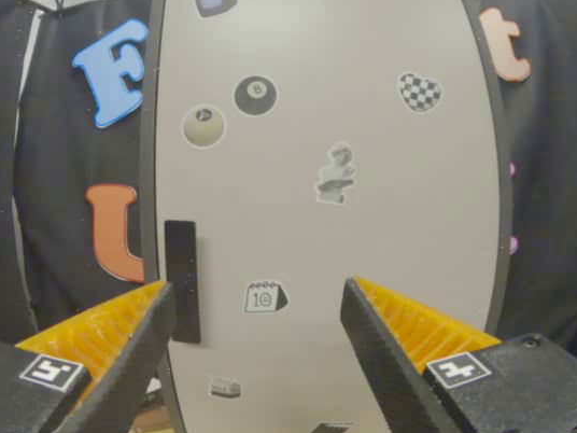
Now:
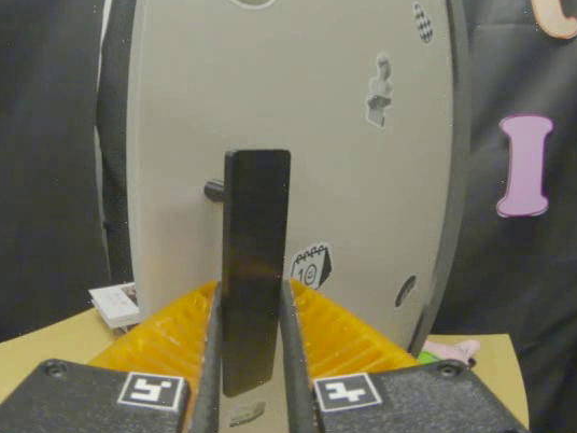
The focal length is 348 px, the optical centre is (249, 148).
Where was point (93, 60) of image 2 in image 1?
[11, 115]
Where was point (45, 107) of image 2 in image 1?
out of view
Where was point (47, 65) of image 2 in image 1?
out of view
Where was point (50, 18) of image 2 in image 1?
out of view
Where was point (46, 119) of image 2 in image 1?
out of view
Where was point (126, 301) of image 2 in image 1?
hidden
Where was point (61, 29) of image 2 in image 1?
out of view
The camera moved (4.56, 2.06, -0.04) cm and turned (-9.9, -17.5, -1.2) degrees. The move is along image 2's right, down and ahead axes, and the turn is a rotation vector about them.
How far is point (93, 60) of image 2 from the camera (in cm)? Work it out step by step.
Same point in image 1: (11, 115)
Lens distortion: too large to triangulate
Depth by eye ≈ 119.8 cm
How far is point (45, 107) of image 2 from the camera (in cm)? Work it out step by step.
Same point in image 1: out of view, so can't triangulate
Depth by eye ≈ 105.5 cm
